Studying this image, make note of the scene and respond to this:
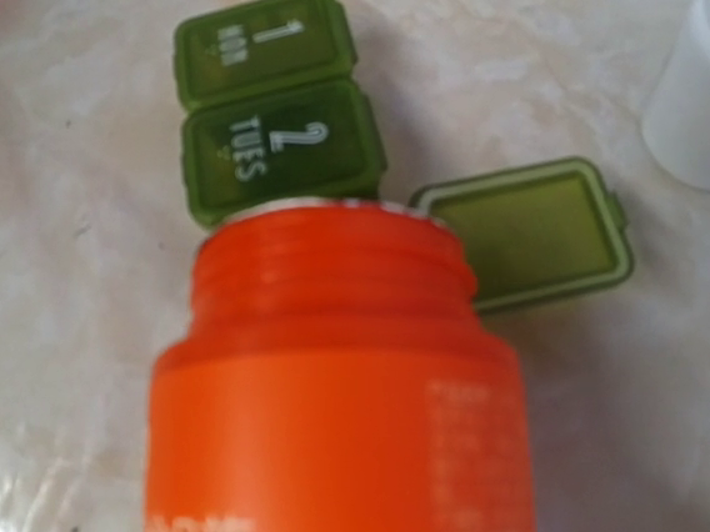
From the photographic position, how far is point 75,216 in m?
0.157

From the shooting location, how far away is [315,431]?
0.062 metres

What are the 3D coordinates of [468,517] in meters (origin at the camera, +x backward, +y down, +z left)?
(-0.062, 0.026, -0.012)

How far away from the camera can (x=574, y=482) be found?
0.122m

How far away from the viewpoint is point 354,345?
0.065 metres

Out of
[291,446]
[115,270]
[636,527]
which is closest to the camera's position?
[291,446]

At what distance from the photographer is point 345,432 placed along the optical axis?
0.061 m

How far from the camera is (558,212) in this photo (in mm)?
125

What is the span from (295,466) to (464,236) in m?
0.074

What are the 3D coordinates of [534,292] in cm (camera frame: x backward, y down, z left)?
(-11.9, 0.5, -3.4)

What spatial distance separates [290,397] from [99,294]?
101 millimetres

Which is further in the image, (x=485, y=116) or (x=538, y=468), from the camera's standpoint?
(x=485, y=116)

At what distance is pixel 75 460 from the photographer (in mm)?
132

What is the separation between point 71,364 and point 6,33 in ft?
0.403

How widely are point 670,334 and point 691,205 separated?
33 millimetres

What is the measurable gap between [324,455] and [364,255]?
25mm

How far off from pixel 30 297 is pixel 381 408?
12.0 cm

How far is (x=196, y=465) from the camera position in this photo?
2.55 inches

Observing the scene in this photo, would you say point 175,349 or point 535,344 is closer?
point 175,349

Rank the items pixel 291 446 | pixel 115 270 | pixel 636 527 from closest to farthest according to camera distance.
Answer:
pixel 291 446, pixel 636 527, pixel 115 270

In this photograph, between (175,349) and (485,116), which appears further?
(485,116)

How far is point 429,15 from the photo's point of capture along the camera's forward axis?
17.1 centimetres

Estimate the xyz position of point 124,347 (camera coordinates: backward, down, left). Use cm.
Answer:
(-14.1, 1.9, 5.3)
